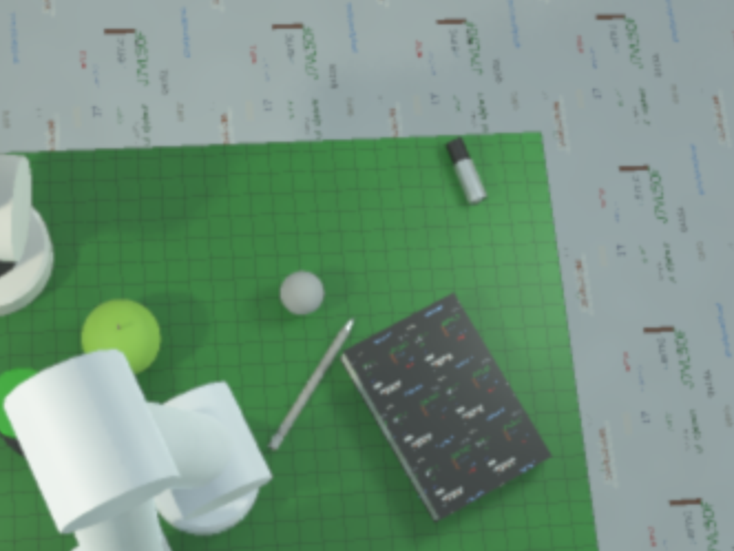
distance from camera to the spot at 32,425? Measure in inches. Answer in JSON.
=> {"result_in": 25.0}
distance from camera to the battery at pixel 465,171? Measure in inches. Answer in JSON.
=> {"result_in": 45.2}
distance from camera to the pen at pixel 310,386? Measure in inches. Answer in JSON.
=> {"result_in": 42.1}
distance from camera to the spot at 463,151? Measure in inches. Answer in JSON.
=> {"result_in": 45.5}
